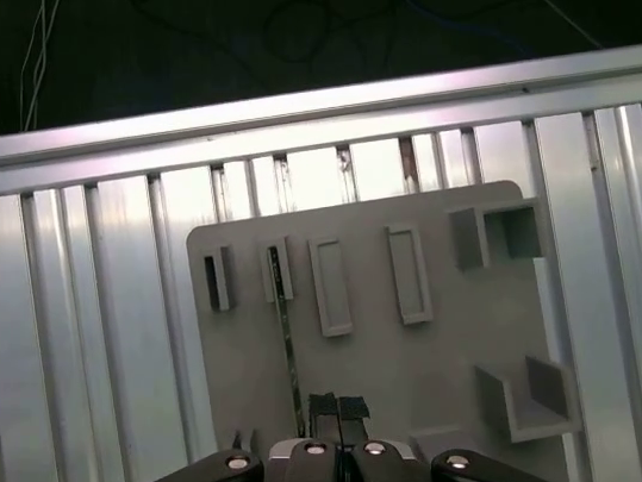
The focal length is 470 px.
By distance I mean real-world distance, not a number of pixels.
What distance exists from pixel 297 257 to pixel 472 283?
10.8 cm

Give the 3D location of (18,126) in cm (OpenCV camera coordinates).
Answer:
(-72.4, -27.4, 108.9)

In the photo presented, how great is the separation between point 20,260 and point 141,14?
3.341 ft

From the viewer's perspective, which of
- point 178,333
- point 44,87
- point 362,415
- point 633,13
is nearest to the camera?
point 362,415

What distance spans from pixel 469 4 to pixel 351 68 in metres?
0.333

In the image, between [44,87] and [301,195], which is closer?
[301,195]

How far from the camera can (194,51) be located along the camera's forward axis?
3.624ft

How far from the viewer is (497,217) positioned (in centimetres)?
29.3

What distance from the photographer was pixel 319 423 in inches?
5.72

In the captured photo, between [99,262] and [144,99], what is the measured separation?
0.924m

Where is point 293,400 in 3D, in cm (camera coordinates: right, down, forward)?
(-1.6, 9.4, 28.0)

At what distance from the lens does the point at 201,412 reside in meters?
0.289

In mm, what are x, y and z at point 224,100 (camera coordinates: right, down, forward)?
(-229, -334, 1106)

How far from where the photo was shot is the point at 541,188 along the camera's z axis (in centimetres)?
30.4

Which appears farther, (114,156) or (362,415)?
(114,156)

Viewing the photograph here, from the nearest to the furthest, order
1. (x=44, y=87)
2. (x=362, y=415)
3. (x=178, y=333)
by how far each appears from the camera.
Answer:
1. (x=362, y=415)
2. (x=178, y=333)
3. (x=44, y=87)

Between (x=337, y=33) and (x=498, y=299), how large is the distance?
0.990m

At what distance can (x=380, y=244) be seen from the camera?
28.8 cm

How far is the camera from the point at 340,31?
1.124m

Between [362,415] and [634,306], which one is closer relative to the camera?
[362,415]

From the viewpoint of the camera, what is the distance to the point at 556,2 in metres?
1.162

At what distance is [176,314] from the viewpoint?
11.42 inches

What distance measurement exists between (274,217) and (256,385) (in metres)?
0.101
